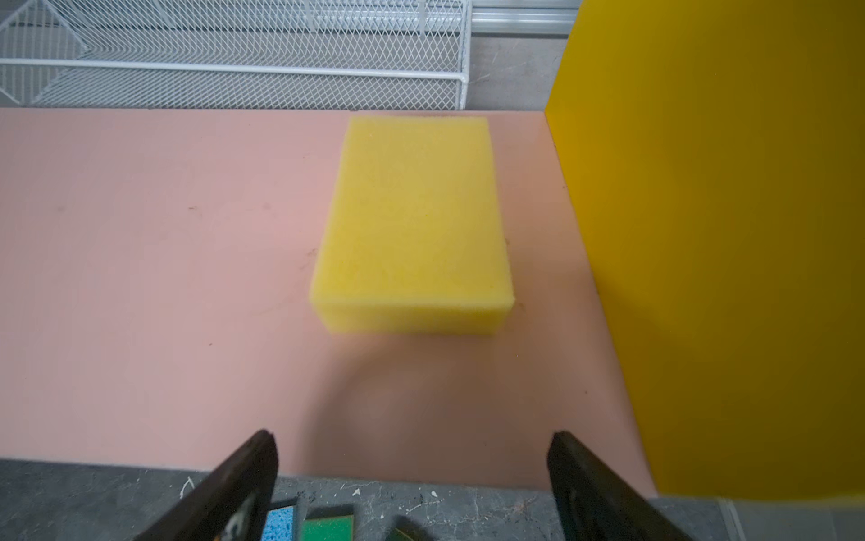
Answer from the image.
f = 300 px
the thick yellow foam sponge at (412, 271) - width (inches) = 2.6
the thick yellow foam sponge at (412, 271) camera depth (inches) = 4.2
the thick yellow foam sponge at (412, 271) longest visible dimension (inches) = 3.8
